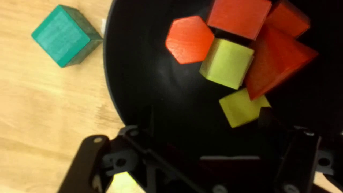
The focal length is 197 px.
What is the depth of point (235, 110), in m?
0.177
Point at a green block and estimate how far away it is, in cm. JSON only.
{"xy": [63, 37], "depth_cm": 16.7}
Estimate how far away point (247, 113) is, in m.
0.172
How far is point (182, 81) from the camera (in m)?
0.189
